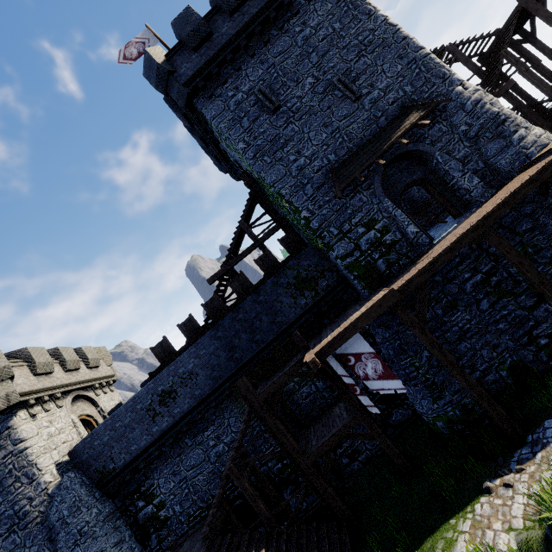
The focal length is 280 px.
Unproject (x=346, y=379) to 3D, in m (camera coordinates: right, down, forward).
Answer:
(2.48, 3.67, 9.74)

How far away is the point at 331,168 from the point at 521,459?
1260 cm

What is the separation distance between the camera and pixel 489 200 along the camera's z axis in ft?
37.4

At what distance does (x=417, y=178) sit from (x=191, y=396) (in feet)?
52.7

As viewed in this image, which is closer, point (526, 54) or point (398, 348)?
point (398, 348)

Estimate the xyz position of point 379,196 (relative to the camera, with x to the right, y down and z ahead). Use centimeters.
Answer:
(483, -371, 1282)

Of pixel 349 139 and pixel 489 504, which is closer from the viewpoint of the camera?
pixel 489 504

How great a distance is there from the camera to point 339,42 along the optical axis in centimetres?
1377

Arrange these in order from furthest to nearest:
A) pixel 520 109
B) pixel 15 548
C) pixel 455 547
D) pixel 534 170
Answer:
1. pixel 520 109
2. pixel 15 548
3. pixel 534 170
4. pixel 455 547

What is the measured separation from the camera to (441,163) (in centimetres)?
1258

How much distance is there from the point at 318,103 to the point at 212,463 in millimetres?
19438

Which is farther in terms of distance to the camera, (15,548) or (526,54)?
(526,54)

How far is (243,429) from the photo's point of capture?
38.6ft

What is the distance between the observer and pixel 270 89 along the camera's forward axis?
14.2 meters

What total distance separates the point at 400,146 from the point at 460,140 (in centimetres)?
255

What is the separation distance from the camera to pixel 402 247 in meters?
12.6

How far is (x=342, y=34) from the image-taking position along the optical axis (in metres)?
13.8

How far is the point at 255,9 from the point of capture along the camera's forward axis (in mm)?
14094

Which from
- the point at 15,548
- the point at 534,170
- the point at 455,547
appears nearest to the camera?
the point at 455,547

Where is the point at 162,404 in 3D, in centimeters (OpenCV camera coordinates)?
(-615, 695, 1497)

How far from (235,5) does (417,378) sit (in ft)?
64.2

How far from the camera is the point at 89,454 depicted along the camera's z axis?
15.0 metres

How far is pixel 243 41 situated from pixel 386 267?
1359 cm
